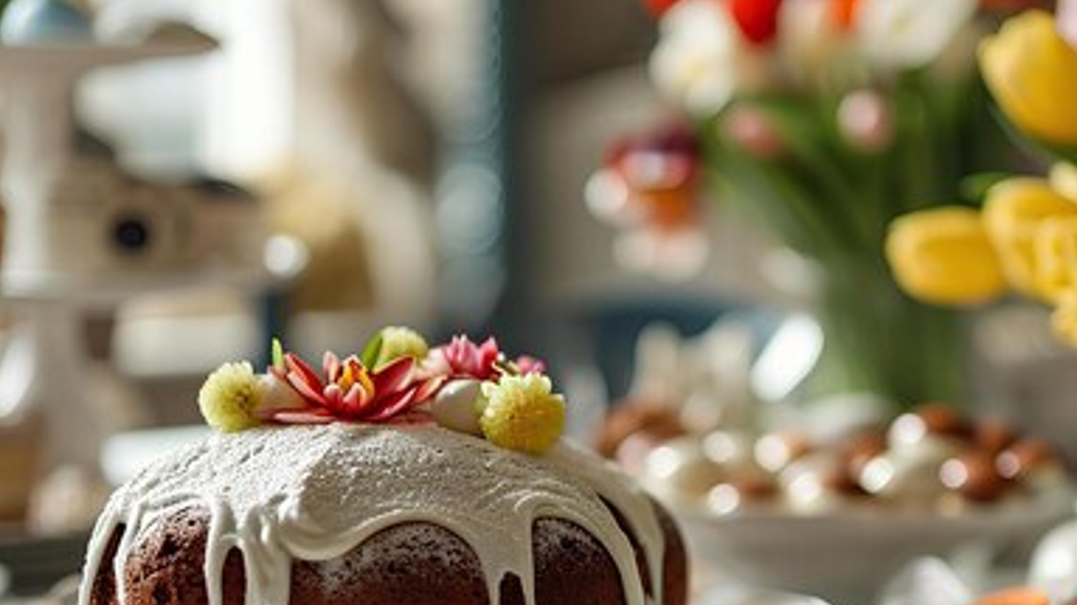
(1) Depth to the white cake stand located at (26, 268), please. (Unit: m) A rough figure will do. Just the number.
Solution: 1.68
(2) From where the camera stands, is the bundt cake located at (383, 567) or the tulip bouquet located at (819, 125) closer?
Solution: bundt cake
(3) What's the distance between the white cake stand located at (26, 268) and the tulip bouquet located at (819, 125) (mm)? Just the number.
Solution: 471
